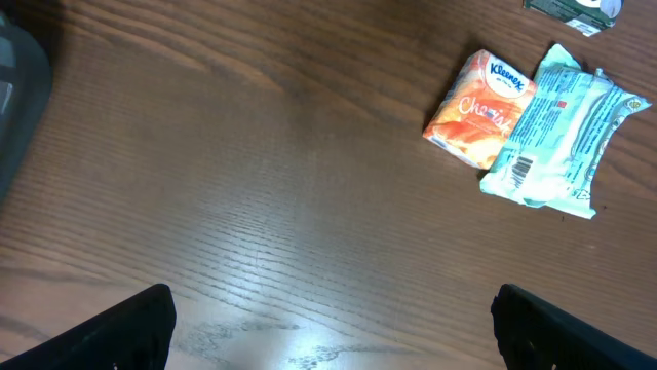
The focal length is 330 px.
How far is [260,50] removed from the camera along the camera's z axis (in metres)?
0.255

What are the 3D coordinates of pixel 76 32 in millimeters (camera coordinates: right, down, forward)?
(-187, -113, 243)

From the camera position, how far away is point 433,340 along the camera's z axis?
0.950ft

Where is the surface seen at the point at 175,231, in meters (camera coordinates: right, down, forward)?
(-0.123, 0.036, 0.262)

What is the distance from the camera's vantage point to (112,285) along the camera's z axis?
262 mm

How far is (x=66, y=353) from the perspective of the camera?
0.063 m

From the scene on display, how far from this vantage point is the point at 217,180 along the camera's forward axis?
26.1 centimetres

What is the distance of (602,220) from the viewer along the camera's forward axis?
11.49 inches

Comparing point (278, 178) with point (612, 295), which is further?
point (612, 295)

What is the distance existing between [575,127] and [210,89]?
27.2cm

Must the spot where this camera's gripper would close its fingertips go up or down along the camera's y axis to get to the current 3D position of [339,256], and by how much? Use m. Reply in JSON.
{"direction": "down", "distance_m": 0.024}

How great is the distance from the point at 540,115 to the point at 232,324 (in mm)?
292

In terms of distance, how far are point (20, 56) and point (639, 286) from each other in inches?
20.73

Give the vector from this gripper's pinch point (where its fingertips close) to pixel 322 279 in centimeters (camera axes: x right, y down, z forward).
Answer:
(-0.5, 4.3, 18.1)

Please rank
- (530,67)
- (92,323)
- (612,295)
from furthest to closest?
(612,295), (530,67), (92,323)

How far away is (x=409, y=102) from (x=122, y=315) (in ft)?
0.792

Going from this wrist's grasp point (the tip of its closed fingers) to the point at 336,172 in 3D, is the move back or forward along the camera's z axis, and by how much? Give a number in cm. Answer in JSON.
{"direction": "forward", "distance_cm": 17.3}

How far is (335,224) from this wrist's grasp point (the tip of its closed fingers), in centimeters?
17.7

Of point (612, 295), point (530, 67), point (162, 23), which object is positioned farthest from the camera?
point (612, 295)

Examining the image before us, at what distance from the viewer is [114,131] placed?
0.252 meters

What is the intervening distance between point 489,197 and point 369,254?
0.112 m

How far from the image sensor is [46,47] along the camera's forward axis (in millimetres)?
243

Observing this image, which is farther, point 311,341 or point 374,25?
point 311,341

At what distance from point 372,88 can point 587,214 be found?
191mm

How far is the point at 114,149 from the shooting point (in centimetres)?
25.3

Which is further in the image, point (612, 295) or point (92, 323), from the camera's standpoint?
point (612, 295)

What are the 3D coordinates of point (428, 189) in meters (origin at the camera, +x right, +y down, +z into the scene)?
(0.081, 0.003, 0.276)
